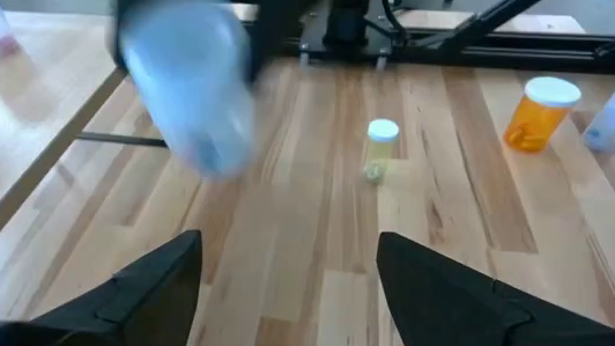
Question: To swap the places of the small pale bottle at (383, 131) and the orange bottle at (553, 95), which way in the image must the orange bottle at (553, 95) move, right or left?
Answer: Left.

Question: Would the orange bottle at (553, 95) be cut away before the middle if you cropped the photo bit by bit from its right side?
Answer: Yes.

